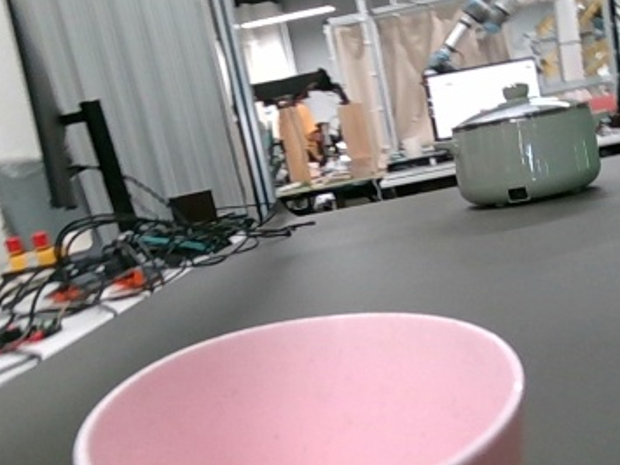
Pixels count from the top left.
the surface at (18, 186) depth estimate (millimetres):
2625
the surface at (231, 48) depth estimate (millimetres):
1755
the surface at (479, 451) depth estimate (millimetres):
84
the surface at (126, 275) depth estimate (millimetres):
1160
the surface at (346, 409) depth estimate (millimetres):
135
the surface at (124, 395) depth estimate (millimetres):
116
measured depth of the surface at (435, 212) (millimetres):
1225
